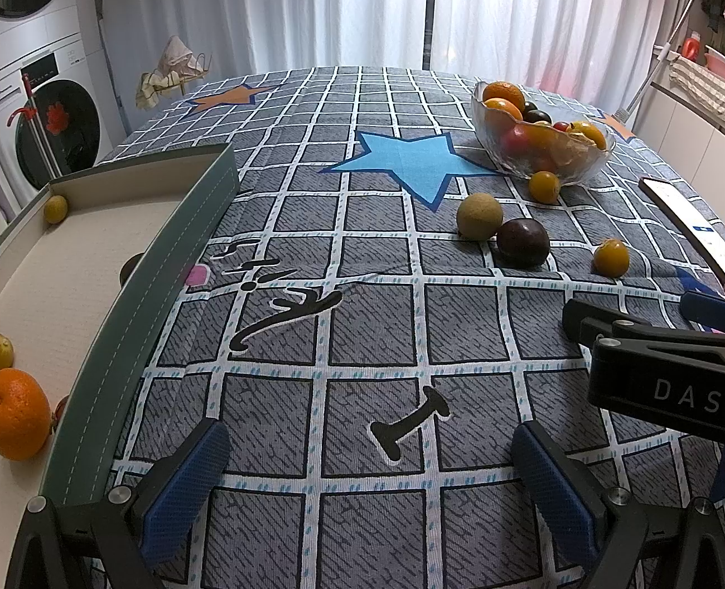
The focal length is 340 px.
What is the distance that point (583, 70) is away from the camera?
118.3 centimetres

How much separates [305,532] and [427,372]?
7.3cm

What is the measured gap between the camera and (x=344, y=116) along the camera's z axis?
31.4cm

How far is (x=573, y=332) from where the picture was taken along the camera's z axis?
13.3cm

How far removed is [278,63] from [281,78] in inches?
43.92

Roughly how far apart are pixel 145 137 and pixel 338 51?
123.4 centimetres

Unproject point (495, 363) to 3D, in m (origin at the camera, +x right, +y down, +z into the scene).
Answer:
(0.053, 0.027, 0.129)

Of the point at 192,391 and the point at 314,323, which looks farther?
the point at 314,323

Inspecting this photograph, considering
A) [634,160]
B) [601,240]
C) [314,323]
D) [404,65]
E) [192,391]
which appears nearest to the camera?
[192,391]

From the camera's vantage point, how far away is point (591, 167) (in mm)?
203

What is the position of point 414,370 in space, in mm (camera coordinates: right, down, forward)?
(20, 29, 127)

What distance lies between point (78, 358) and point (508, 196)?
0.900 ft

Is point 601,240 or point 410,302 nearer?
point 410,302

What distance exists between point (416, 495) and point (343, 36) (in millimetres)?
1576

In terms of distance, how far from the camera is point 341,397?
0.393 feet

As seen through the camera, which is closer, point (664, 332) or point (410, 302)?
point (664, 332)

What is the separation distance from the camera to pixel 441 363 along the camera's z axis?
0.13 meters

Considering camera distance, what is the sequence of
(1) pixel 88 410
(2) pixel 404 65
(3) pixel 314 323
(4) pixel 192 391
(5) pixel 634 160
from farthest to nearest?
(2) pixel 404 65
(5) pixel 634 160
(3) pixel 314 323
(4) pixel 192 391
(1) pixel 88 410

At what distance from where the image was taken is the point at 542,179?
204 millimetres

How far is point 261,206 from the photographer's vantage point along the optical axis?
20.1cm

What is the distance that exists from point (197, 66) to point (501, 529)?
5.549 feet

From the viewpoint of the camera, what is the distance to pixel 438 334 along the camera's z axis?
0.14m

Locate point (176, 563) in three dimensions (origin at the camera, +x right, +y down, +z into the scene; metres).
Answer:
(-0.063, 0.086, 0.075)
